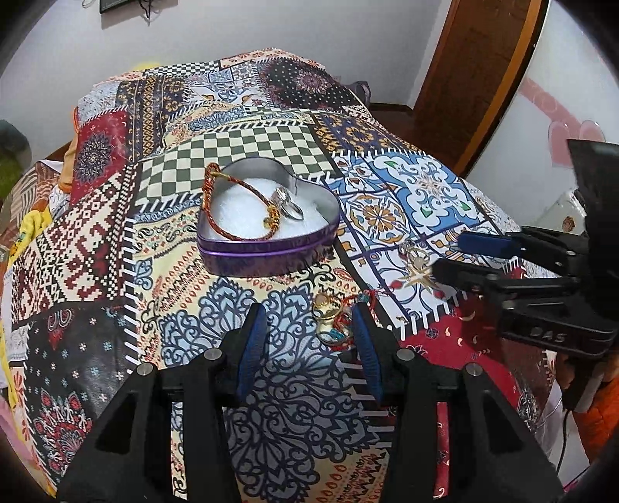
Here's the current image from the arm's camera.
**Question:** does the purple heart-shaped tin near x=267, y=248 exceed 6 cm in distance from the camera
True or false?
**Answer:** true

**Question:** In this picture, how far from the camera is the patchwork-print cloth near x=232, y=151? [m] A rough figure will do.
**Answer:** around 0.23 m

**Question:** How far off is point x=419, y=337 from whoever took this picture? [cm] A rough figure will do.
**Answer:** around 13 cm

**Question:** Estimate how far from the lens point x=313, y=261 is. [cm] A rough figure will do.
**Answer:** around 17 cm

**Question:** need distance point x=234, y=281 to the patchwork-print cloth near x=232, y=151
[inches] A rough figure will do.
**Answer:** around 6 in

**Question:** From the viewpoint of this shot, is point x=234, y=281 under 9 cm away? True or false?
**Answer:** false

